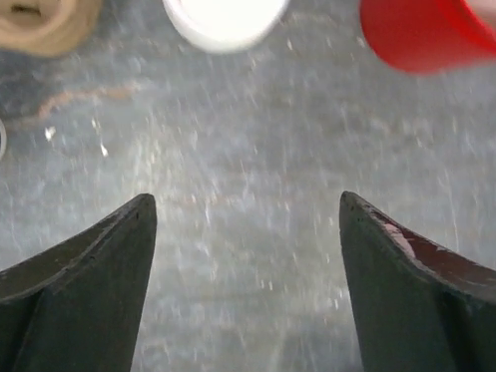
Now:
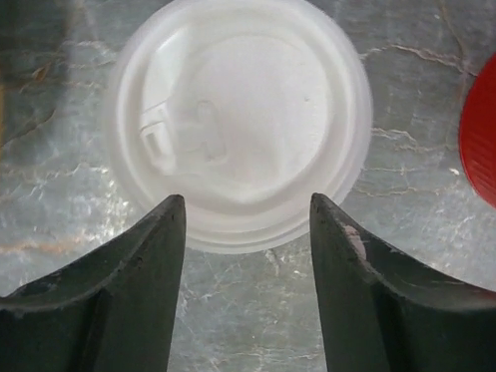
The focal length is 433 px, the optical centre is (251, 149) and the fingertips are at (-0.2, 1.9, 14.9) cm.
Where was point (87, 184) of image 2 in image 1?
[139, 49]
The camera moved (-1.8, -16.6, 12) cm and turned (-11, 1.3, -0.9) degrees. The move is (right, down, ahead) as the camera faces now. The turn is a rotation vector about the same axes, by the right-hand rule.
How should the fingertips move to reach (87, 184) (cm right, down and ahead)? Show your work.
Match in image 1: (139, 49)
Lens distortion: small
Without the rotation = (139, 49) rotated by (11, -1.3, 0.9) degrees = (123, -47)
Parallax in y = -47 - 184 = -231 px
Pixels from centre = -47 - 149 = -196 px
Depth = (focal length * move down - pixels from centre * move ahead) / parallax = (433 * (-16.6) - (-196) * 12) / (-231) = (-7187.8 - (-2352)) / (-231) = -4835.8 / (-231) = 20.9 cm
Right of the camera = (x - centre x) * depth / focal length = (87 - 251) * 20.9 / 433 = -7.9 cm
Down from the camera = (y - centre y) * depth / focal length = (184 - 149) * 20.9 / 433 = 1.7 cm
Offset = (right, down, depth) - fingertips = (-7.9, 1.7, 20.9) - (-0.2, 1.9, 14.9) = (-7.7, -0.2, 6.0) cm
Is that point where the fingertips would close? no
